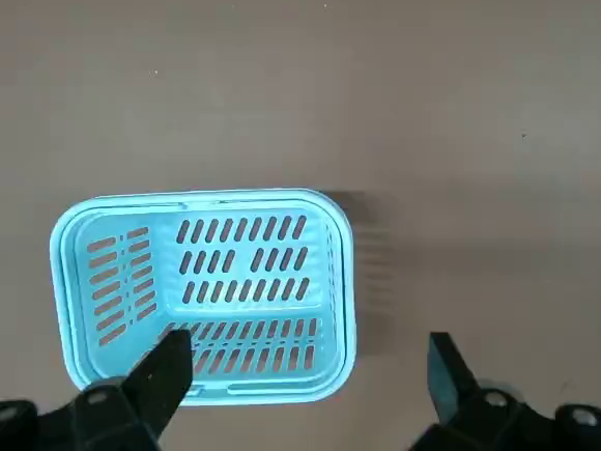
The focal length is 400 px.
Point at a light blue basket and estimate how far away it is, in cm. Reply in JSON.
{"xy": [247, 269], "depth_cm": 60.8}
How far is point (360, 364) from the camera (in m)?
0.624
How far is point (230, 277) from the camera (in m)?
0.610
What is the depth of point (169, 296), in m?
0.613
